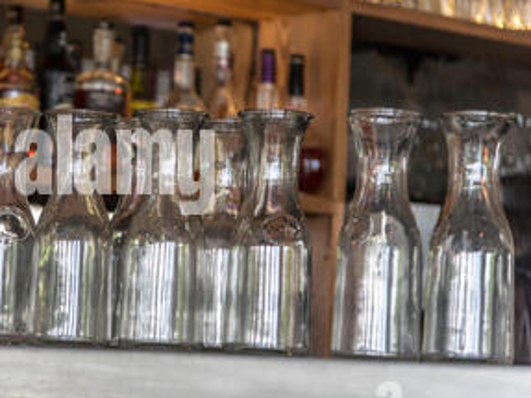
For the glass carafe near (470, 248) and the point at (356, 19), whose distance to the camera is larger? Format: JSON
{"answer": "point at (356, 19)"}
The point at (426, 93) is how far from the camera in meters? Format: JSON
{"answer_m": 4.58}
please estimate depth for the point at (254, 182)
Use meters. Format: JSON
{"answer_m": 2.43}
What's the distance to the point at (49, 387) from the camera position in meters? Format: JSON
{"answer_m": 2.26}
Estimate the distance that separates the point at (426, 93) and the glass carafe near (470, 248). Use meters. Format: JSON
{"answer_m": 2.22}
